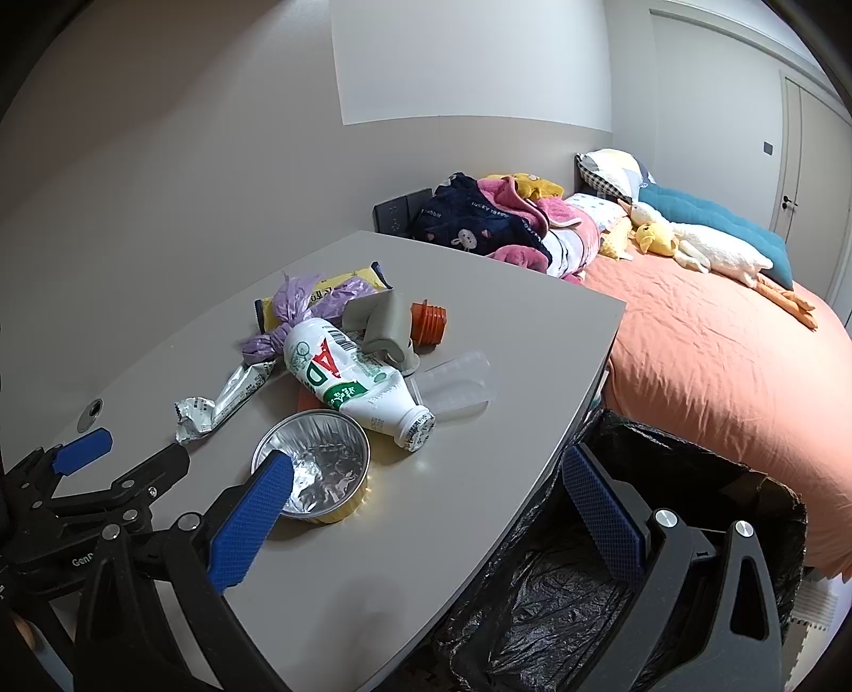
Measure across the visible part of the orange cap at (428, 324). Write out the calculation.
Real size ≈ 3.7 cm
Edges: (428, 345), (429, 305)
Size in pixels = √((429 − 428)² + (345 − 305)²) = 40 px
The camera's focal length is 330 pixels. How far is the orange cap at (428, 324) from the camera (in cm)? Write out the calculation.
Distance from the camera = focal length × real size / size in pixels = 330 × 3.7 / 40 = 30.5 cm
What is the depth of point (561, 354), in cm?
29.0
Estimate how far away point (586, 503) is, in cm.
8.7
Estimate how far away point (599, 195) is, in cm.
144.1
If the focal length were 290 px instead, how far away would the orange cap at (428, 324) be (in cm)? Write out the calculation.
Distance from the camera = focal length × real size / size in pixels = 290 × 3.7 / 40 = 26.8 cm
